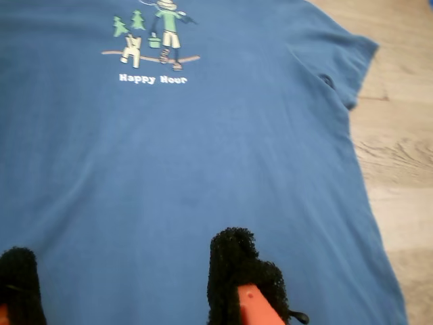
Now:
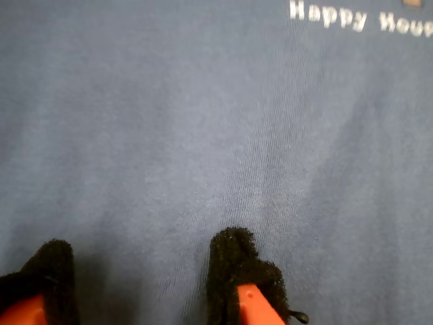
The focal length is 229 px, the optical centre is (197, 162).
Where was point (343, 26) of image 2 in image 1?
[144, 84]
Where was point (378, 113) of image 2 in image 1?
[155, 117]
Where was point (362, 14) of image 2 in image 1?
[153, 78]
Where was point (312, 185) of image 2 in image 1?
[128, 145]
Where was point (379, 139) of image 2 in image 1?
[155, 126]
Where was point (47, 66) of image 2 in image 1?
[13, 109]
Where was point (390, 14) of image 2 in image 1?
[166, 77]
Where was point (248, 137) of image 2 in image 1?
[103, 130]
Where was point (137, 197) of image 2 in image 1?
[56, 156]
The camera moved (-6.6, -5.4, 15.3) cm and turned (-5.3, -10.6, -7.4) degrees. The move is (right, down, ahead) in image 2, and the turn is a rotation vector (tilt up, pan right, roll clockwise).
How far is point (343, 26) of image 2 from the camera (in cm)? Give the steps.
Match in image 1: (144, 84)
Lens distortion: small
Corrected for the turn = (144, 84) rotated by (5.3, 10.6, 7.4) degrees = (198, 58)
Shift in x = 198 - 343 = -145 px
Pixels from centre = 198 - 197 = 1 px
Depth = (focal length * move right - pixels from centre * move ahead) / shift = (229 * (-6.6) - 1 * 15.3) / (-145) = (-1511.4 - 15.3) / (-145) = -1526.7 / (-145) = 10.5 cm
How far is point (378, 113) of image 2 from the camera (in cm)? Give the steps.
Match in image 1: (155, 117)
Lens distortion: small
Corrected for the turn = (155, 117) rotated by (5.3, 10.6, 7.4) degrees = (205, 93)
Shift in x = 205 - 378 = -173 px
Pixels from centre = 205 - 197 = 8 px
Depth = (focal length * move right - pixels from centre * move ahead) / shift = (229 * (-6.6) - 8 * 15.3) / (-173) = (-1511.4 - 122.4) / (-173) = -1633.8 / (-173) = 9.4 cm
